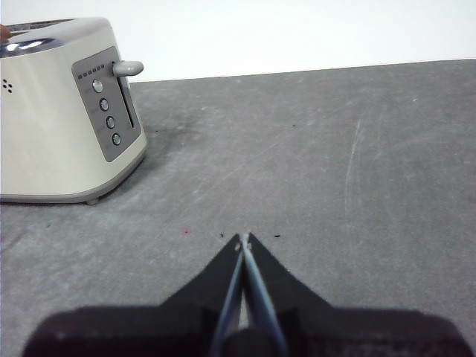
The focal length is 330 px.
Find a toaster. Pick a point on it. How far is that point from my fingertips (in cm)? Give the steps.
Where the fingertips would meet: at (246, 257), depth ≈ 12.3 cm
Toaster: at (63, 111), depth ≈ 32.6 cm
Ahead = object depth - fingertip depth = 32.6 - 12.3 = 20.3 cm
Right of the fingertips ≈ -17.5 cm
Down from the fingertips ≈ -9.3 cm
Distance = √(ahead² + right² + down²) = √(20.3² + (-17.5)² + (-9.3)²) = 28.4 cm
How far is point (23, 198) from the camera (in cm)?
38.4
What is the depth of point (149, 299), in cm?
26.6
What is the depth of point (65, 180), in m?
0.36
